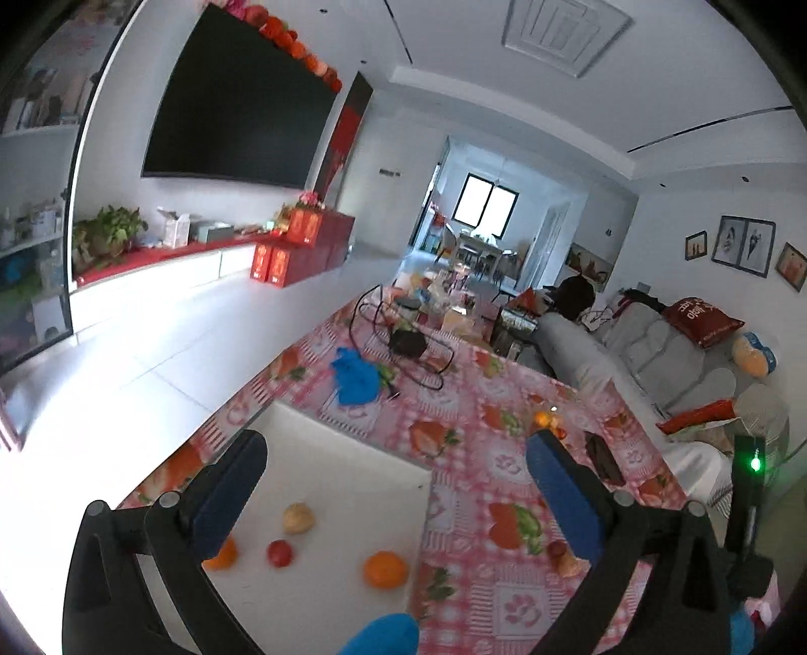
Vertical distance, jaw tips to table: 19.9 centimeters
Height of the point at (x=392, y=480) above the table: 0.0 centimeters
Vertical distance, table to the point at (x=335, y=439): 2.2 centimeters
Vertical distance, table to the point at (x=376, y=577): 2.9 centimeters
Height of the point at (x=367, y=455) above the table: 1.9 centimeters
